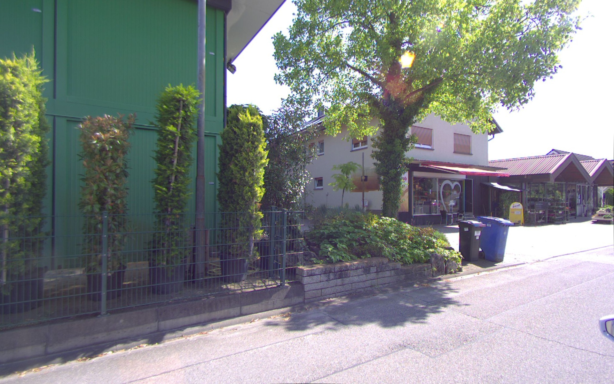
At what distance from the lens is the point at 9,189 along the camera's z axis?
3.13 meters

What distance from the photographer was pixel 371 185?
1129 cm

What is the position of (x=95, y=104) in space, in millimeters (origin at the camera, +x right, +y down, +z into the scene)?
(-3962, -1597, 5829)

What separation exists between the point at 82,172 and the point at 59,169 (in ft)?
9.78

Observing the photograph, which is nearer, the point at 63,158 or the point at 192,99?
the point at 192,99

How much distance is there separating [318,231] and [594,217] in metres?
24.7

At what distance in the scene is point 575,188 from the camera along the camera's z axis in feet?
88.0

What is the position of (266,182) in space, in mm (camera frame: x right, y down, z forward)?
(-752, -205, 5553)

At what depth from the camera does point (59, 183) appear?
18.2 ft

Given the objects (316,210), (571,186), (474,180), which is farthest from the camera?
(571,186)

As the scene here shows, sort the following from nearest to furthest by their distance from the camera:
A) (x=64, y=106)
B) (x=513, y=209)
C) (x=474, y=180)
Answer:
(x=64, y=106)
(x=513, y=209)
(x=474, y=180)

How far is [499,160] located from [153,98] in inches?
1079

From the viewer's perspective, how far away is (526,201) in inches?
882

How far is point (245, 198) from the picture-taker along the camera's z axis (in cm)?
439

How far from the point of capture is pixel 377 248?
5977mm

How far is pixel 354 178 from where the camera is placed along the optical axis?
1162cm

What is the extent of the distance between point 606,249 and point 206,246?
11.9 meters

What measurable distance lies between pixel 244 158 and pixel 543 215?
2406cm

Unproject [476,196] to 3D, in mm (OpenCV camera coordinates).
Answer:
(11647, 161, 21961)

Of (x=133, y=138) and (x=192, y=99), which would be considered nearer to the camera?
(x=192, y=99)

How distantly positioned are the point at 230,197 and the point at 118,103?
3.26 m

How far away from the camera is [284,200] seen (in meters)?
5.73
